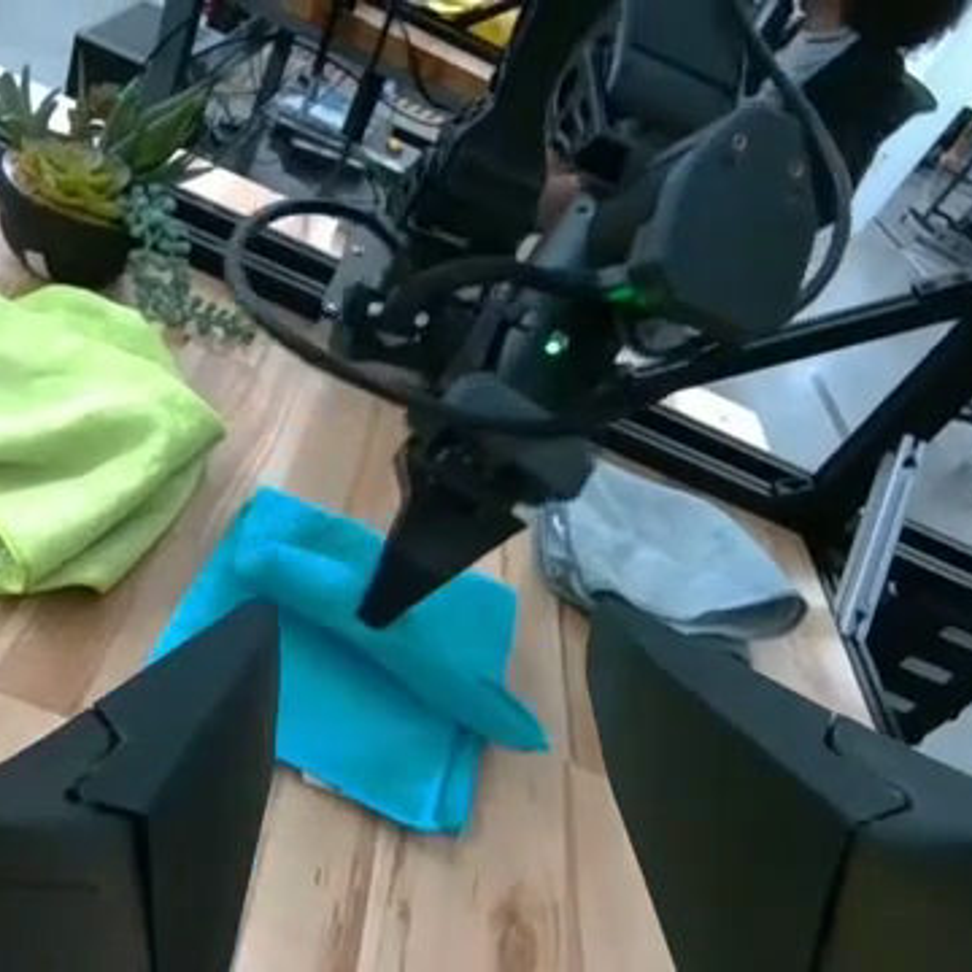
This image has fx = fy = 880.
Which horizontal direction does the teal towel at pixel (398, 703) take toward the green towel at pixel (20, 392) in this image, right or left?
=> left
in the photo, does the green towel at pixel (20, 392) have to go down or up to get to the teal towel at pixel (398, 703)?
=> down
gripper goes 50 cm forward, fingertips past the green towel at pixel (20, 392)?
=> Yes.
